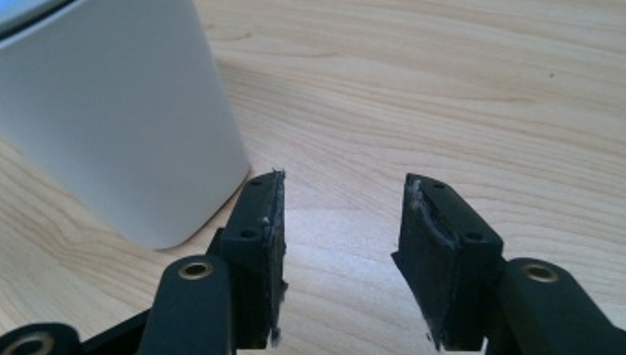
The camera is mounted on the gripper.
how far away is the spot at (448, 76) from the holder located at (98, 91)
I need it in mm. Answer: approx. 179 mm
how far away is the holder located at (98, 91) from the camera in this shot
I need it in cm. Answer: approx. 11.6 cm
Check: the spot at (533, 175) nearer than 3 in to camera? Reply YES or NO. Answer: NO
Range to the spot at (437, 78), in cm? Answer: approx. 22.6 cm
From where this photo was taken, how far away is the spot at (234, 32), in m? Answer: approx. 0.278 m
